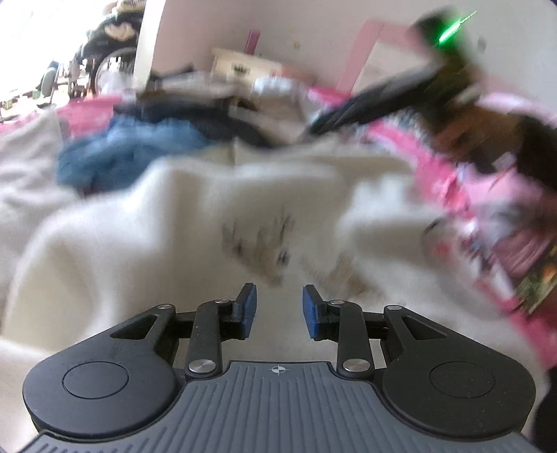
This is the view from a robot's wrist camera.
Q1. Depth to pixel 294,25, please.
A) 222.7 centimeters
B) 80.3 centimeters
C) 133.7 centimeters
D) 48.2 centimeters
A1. C

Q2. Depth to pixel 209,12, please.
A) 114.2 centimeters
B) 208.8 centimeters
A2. A

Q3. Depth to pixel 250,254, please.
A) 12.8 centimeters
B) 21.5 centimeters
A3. B

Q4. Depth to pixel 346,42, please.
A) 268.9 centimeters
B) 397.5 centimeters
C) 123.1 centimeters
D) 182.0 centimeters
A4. C

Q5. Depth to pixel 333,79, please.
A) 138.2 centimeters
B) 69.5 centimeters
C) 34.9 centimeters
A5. A

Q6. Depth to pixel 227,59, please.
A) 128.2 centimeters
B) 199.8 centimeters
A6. A

